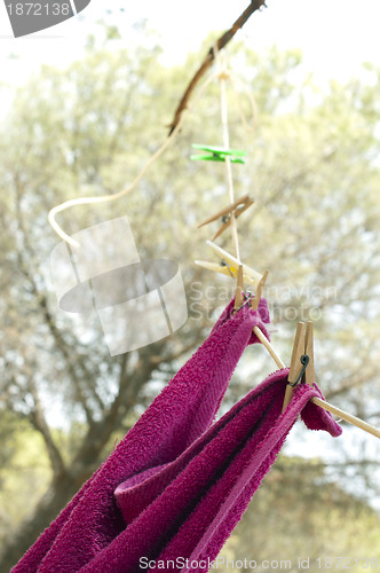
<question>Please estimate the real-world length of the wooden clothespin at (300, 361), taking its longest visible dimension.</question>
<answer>8.3cm</answer>
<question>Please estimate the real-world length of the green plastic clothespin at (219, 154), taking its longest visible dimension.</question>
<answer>6.3cm</answer>
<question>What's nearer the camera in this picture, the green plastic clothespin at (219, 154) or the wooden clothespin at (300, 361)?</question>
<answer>The wooden clothespin</answer>
